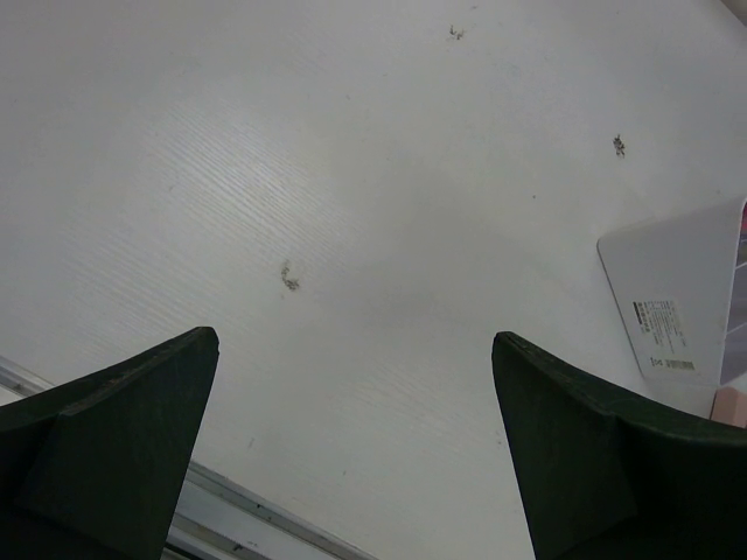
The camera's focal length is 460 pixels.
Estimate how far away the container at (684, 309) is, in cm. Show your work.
Physical span ≈ 13.9 cm
Edge pixels: (671, 218), (715, 385)
Apparent span = √((715 - 671)² + (385 - 218)²) = 173 px
Distance from the camera = focal length · physical span / apparent span = 460 · 13.9 / 173 = 37.0 cm
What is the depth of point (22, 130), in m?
0.295
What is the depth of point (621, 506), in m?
0.073
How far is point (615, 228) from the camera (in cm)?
43.6
